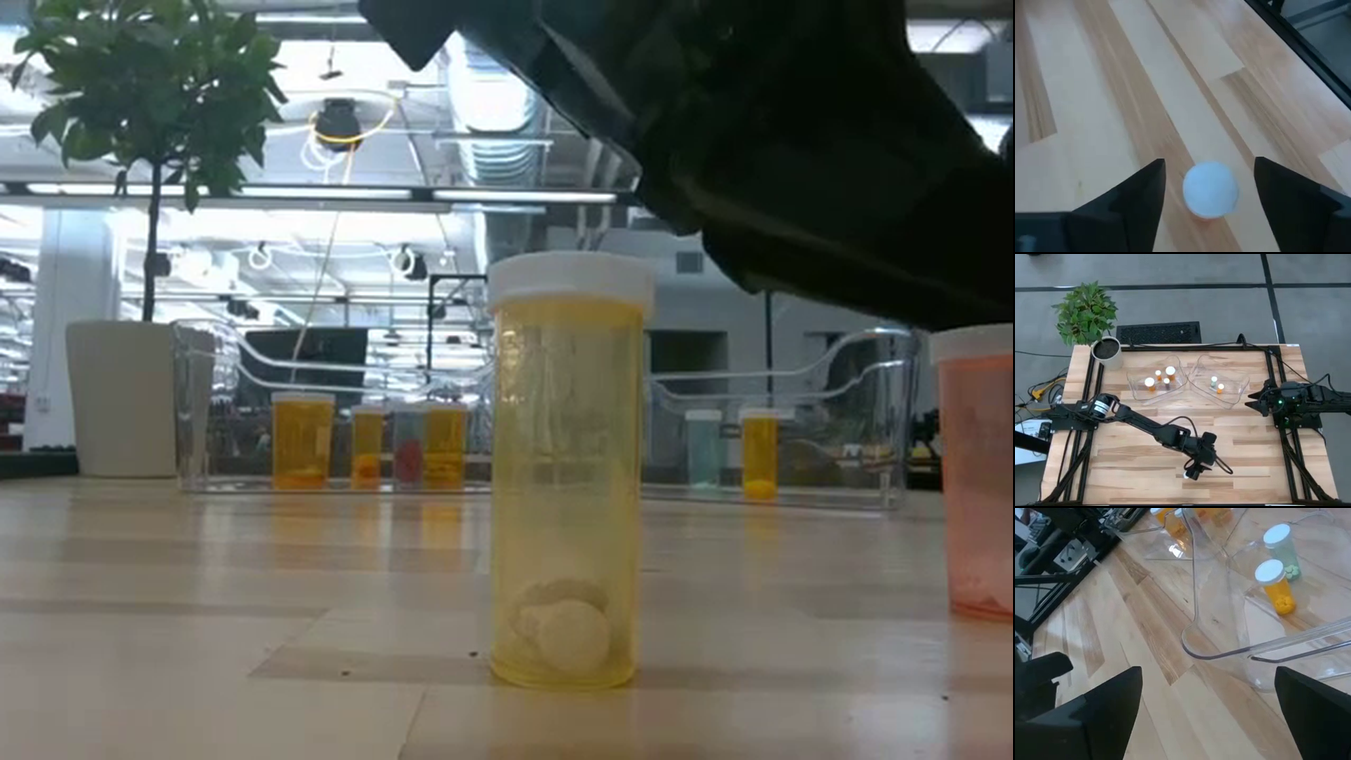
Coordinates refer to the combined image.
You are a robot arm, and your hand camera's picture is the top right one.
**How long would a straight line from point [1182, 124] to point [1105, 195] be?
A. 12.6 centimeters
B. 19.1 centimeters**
A

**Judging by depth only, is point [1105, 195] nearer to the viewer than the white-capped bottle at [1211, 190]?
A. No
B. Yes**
B

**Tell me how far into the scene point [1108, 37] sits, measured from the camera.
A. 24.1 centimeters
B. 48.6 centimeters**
A

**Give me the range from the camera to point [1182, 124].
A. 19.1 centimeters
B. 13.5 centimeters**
A

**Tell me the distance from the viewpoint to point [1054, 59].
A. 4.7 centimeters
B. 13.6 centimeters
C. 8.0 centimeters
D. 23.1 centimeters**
D

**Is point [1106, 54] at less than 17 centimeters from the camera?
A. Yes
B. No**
B

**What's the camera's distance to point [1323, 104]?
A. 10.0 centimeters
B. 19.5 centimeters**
B

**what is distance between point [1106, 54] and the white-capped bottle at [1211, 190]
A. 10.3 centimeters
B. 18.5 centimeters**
B

